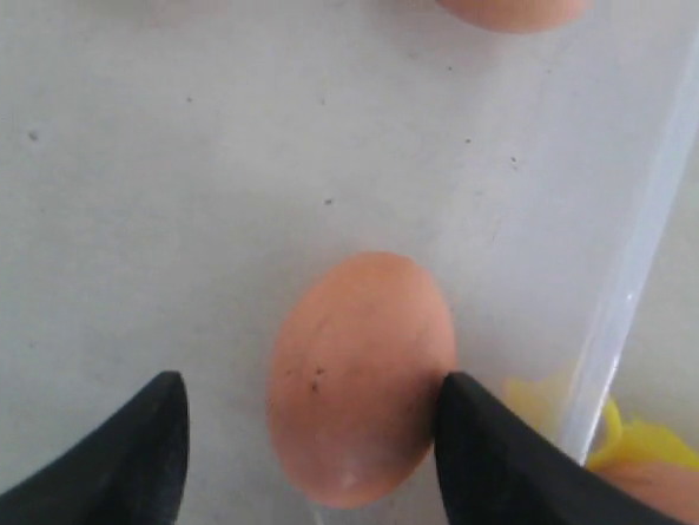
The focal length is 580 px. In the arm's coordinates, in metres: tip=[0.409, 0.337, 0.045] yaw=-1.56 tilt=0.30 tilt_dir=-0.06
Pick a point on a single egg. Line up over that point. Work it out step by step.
Single egg: pixel (358, 378)
Going straight down, the gripper lands at: (317, 414)
Error right in the picture ≈ 0.008 m
Error up in the picture ≈ 0.008 m
Picture right, in the arm's axes = (cos(yaw), sin(yaw)) = (cos(-1.56), sin(-1.56)) = (0.011, -1.000)
Picture up, in the arm's axes = (-sin(yaw), cos(yaw)) = (1.000, 0.011)
Move = error right × picture right + error up × picture up = 0.008 × (0.011, -1.000) + 0.008 × (1.000, 0.011) = (0.008, -0.008) m
New position = tip + move = (0.409, 0.337) + (0.008, -0.008) = (0.417, 0.329) m
Length of the move = √(0.008² + (-0.008)²) = 0.011 m
Lined up before moving (within 0.02 m)? 0.011 < 0.02, so yes
